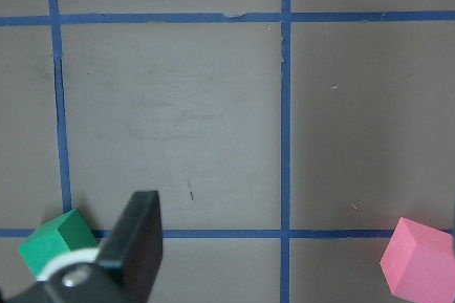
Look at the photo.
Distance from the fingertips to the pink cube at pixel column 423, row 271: 37cm.
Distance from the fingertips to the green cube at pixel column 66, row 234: 42cm.
